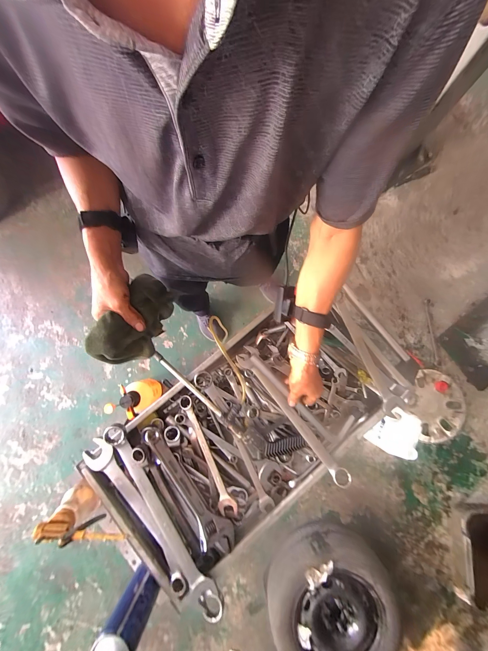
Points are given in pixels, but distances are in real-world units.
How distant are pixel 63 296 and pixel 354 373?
56.26 inches

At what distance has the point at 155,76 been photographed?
16.0cm

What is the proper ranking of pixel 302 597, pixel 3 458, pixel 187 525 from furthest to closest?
pixel 3 458 → pixel 302 597 → pixel 187 525

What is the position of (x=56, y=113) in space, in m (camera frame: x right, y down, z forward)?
(-0.169, -0.190, 0.215)

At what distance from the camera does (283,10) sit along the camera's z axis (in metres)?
0.138

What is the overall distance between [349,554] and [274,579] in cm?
34.0

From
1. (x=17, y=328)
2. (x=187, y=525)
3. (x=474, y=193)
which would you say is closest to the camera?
(x=187, y=525)

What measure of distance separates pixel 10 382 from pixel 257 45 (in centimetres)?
153.7

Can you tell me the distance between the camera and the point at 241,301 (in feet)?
4.199

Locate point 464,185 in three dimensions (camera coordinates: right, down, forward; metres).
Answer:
(1.273, -0.805, 1.382)

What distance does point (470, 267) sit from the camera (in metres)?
1.316

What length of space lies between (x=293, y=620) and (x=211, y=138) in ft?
5.085

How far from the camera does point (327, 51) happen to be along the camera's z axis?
0.528ft

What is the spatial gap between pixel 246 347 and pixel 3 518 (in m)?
1.447

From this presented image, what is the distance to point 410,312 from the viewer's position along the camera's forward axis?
131.6cm

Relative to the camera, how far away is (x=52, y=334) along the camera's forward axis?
4.061 feet

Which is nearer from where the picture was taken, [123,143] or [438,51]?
[438,51]

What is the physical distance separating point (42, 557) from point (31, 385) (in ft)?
2.511

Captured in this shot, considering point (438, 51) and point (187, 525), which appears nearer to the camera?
point (438, 51)

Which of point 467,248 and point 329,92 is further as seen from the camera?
point 467,248

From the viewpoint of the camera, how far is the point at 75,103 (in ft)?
0.674

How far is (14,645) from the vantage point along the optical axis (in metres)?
1.025

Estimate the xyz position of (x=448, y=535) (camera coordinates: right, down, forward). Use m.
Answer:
(0.968, 0.993, 1.133)
